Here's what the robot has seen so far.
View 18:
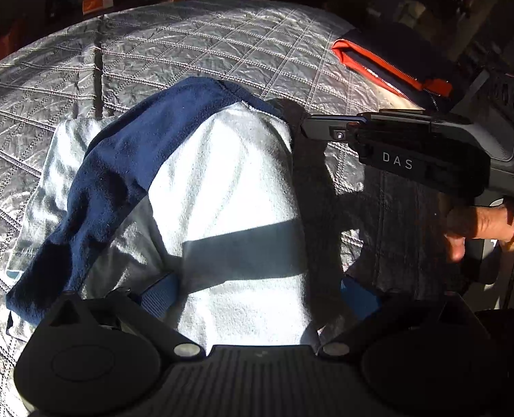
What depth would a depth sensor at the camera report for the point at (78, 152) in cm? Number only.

18.5

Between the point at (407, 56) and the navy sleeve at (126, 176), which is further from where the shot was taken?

point at (407, 56)

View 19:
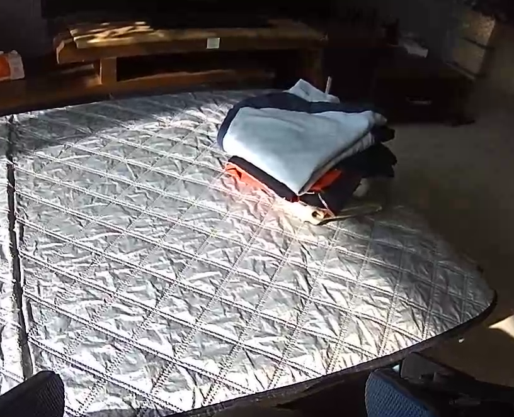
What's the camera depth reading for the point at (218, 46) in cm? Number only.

140.3

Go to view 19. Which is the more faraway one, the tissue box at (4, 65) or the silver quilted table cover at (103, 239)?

tissue box

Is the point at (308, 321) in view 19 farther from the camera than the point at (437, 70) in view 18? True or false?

true

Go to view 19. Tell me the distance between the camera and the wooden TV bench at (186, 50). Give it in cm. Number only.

135.8

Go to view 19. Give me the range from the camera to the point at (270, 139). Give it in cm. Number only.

64.7

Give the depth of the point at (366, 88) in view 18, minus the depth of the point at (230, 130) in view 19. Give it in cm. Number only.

-34.7

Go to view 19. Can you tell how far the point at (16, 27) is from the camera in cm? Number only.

122.5

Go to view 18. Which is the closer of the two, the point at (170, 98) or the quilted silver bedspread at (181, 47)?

point at (170, 98)

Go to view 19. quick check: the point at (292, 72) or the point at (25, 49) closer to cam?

point at (25, 49)

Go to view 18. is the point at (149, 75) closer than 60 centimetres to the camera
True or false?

true

